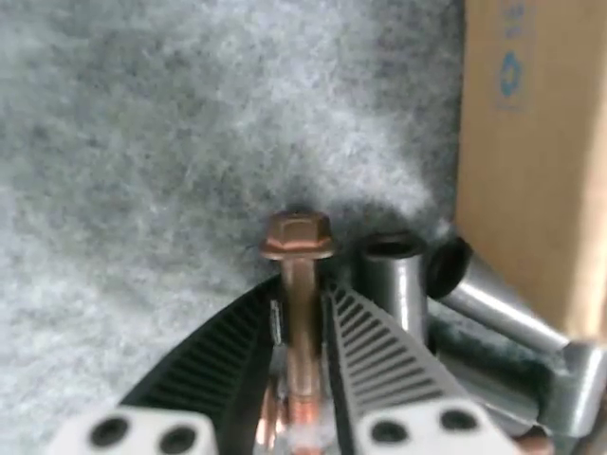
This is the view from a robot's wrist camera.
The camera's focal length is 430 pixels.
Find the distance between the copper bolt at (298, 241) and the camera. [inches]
Its depth is about 4.5 inches.

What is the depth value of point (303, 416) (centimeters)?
That's 12.3 centimeters.

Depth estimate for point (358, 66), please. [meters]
It's 0.124 meters away.

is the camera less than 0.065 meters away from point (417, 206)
No.

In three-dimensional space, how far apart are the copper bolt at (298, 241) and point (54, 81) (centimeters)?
Close to 8.6 centimeters.

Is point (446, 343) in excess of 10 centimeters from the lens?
Yes.

